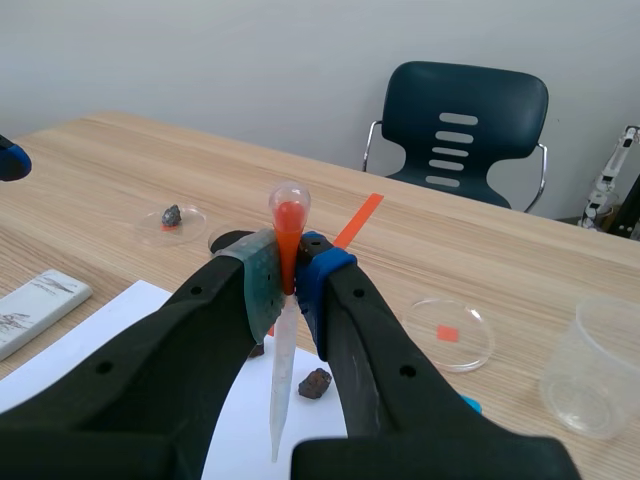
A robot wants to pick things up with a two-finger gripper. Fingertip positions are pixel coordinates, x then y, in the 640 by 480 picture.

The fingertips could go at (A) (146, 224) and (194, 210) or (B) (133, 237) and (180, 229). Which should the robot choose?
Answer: A

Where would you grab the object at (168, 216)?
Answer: [[160, 229], [183, 210]]

